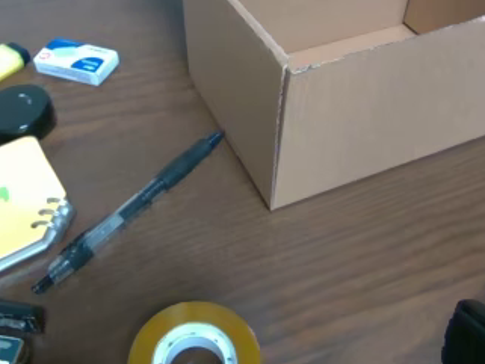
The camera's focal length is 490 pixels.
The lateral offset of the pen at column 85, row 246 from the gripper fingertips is 6.8 centimeters to the left.
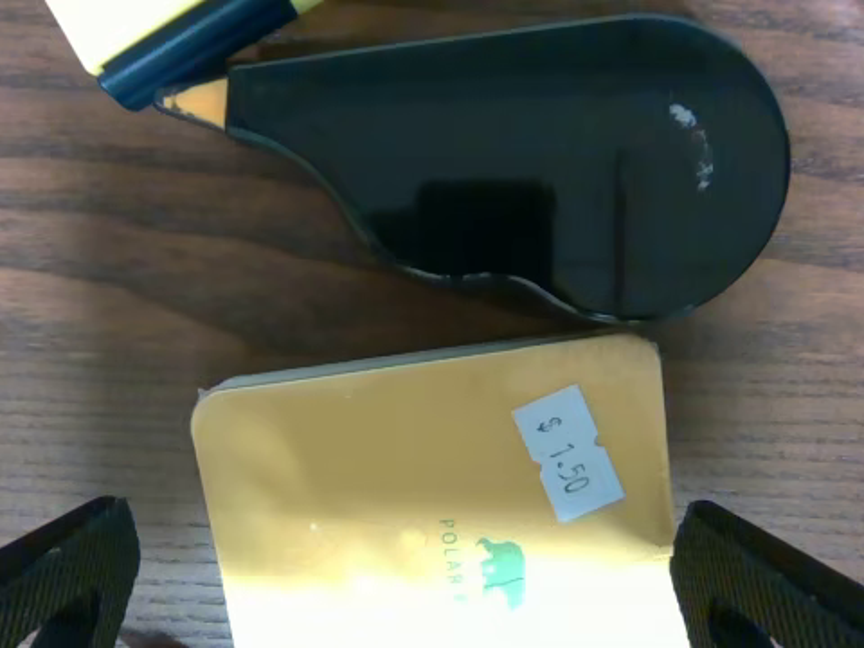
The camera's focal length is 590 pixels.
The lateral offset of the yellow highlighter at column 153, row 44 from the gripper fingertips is 3.8 centimeters to the left.
